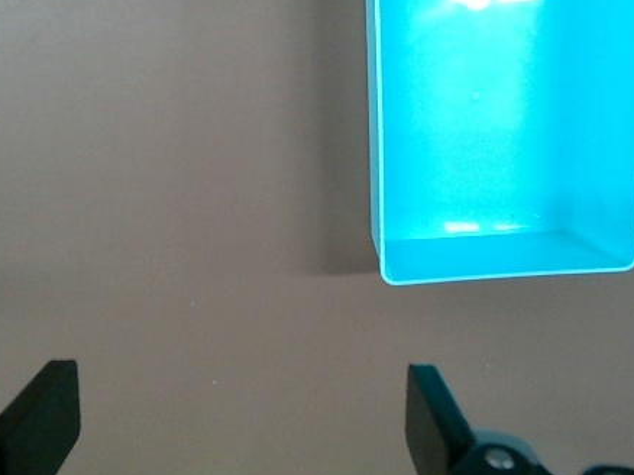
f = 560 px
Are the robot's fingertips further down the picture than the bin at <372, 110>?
Yes.
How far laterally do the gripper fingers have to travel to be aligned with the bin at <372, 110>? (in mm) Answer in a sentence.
The left/right gap between the gripper fingers and the bin at <372, 110> measures 100 mm to the right.
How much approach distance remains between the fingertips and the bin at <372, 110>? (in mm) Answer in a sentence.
The approach depth from the fingertips to the bin at <372, 110> is about 397 mm.
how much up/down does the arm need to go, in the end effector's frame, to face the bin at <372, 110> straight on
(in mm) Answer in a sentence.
In the tool frame, the up-or-down offset from the tool line to the bin at <372, 110> is 74 mm up.
